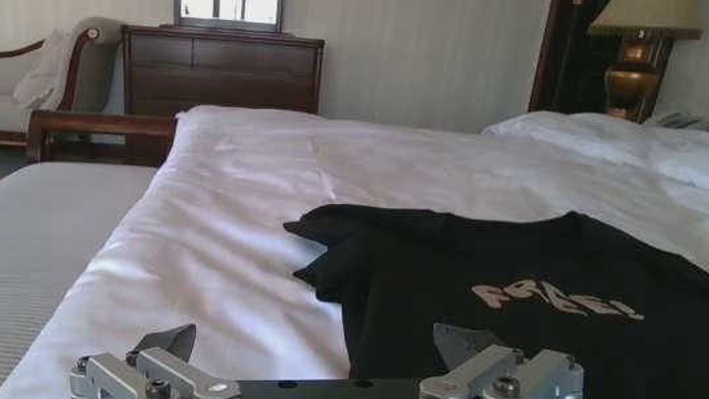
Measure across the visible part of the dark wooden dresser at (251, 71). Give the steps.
True span ≈ 112.7 cm
Edges: (125, 71), (320, 71)
Span in pixels = 320 − 125 = 195 px
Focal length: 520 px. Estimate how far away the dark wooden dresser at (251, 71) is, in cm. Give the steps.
Depth = focal length × true span ÷ span in pixels = 520 × 112.7 ÷ 195 = 300.5 cm
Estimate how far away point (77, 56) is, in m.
2.721
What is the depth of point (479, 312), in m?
0.490
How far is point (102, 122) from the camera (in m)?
1.632
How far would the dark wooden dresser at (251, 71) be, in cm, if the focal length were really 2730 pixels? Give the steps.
Depth = focal length × true span ÷ span in pixels = 2730 × 112.7 ÷ 195 = 1577.8 cm
